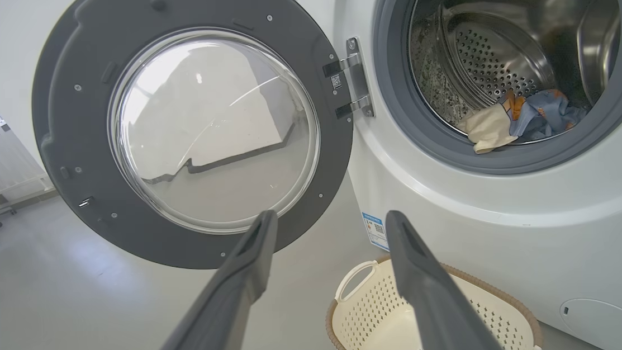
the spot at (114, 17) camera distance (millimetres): 310
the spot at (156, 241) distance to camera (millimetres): 406
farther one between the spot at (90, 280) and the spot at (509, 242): spot at (90, 280)
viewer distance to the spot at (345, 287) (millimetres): 495
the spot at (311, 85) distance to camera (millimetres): 415
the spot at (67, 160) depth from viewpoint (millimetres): 335
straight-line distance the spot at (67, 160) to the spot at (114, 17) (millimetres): 182
